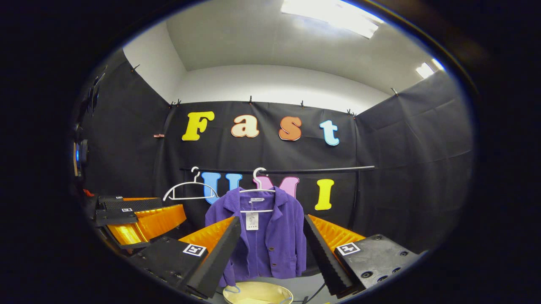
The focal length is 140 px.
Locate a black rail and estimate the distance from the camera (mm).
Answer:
(296, 171), 463 mm

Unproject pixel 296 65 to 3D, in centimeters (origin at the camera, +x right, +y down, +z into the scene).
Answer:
(44.6, -184.7, 189.2)

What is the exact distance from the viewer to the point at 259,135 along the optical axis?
1.096 meters

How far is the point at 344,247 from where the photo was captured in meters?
0.066

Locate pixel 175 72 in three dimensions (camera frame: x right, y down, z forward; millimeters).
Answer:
(-1560, -1519, 1335)

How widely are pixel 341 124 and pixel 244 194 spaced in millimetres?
1252

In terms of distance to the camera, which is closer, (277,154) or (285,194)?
(285,194)

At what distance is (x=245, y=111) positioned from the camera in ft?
3.780

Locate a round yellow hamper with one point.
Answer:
(257, 293)

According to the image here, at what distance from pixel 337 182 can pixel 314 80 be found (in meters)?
1.905

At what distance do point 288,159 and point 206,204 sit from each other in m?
0.775

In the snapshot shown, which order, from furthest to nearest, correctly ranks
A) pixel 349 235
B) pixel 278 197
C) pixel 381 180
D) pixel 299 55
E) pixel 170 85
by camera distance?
1. pixel 299 55
2. pixel 170 85
3. pixel 381 180
4. pixel 278 197
5. pixel 349 235

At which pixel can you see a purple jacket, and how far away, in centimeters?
(266, 236), 44.6 centimeters

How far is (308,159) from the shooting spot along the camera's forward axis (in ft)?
3.542

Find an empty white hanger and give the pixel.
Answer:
[189, 190]

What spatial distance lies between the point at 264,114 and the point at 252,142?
33.2cm

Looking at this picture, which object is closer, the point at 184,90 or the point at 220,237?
the point at 220,237

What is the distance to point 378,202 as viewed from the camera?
83.1cm

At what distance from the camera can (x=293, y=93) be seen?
5.536 feet

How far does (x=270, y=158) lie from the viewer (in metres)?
1.043

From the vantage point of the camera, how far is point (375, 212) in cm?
81.9
